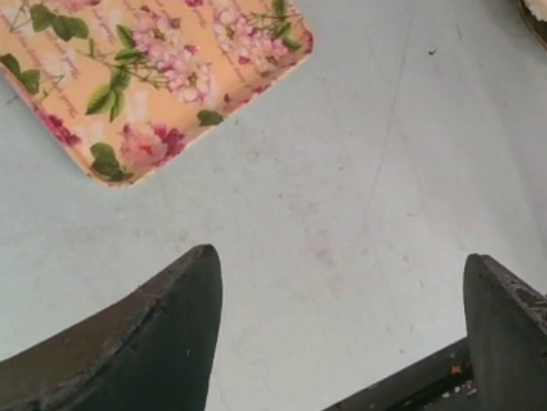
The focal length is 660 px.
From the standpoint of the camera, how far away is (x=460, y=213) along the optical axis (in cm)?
58.1

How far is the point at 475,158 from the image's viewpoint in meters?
0.601

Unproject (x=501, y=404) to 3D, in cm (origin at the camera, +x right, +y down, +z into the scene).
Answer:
(3.7, 3.2, 10.5)

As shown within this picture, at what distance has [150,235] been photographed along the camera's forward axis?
44.9cm

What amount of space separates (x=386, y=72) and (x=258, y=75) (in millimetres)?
130

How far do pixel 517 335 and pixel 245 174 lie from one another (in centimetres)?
40.0

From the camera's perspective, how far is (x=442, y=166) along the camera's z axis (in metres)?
0.581

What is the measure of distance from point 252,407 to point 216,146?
0.184 m

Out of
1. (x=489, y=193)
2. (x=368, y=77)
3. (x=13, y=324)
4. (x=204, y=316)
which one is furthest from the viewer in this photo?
(x=489, y=193)

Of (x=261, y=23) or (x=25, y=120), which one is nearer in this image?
(x=25, y=120)

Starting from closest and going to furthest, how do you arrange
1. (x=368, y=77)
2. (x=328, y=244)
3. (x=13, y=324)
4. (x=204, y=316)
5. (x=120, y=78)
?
(x=204, y=316)
(x=13, y=324)
(x=120, y=78)
(x=328, y=244)
(x=368, y=77)

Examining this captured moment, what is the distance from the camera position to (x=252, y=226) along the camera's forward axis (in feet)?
1.586

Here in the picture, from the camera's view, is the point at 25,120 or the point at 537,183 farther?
the point at 537,183

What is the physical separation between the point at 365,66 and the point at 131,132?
0.217m

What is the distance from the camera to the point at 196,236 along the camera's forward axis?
1.520 ft

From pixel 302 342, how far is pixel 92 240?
165 millimetres

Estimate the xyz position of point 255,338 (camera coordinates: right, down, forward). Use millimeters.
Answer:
(-11, 93, 469)

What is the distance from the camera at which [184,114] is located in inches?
18.59

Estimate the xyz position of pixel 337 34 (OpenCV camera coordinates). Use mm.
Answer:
(56, -145, 553)

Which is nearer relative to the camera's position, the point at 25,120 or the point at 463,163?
the point at 25,120

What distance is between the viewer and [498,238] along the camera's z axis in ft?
1.961

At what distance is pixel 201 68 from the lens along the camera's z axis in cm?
48.4

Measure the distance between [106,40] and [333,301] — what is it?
24.7 cm
